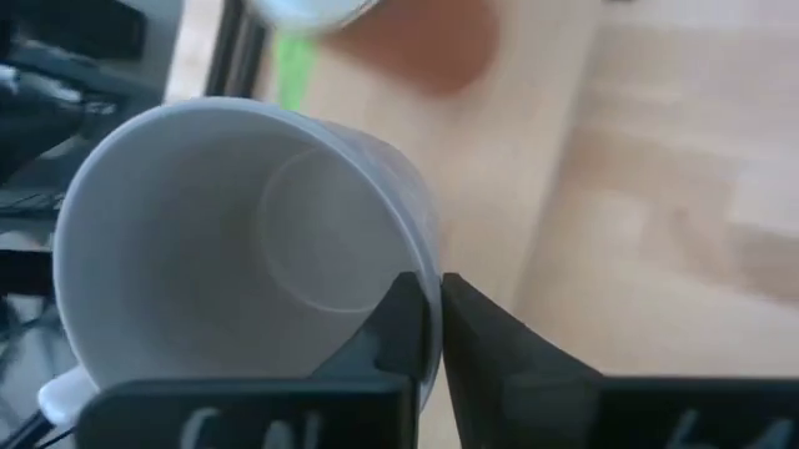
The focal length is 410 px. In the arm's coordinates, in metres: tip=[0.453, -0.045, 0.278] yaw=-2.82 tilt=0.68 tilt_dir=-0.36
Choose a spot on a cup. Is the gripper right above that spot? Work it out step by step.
Cup: at (245, 226)
Spot straight below the gripper: (582, 262)
Error right in the picture ≈ -0.087 m
Error up in the picture ≈ 0.021 m
Picture right, in the arm's axes = (cos(yaw), sin(yaw)) = (cos(-2.82), sin(-2.82)) = (-0.949, -0.316)
Picture up, in the arm's axes = (-sin(yaw), cos(yaw)) = (0.316, -0.949)
Move = error right · picture right + error up · picture up = -0.087 · (-0.949, -0.316) + 0.021 · (0.316, -0.949) = (0.089, 0.008) m
Target = tip + move = (0.453, -0.045) + (0.089, 0.008) = (0.542, -0.037) m
Length of the move = √(0.089² + 0.008²) = 0.089 m
Lined up (within 0.02 m)? 0.089 ≥ 0.02, so no
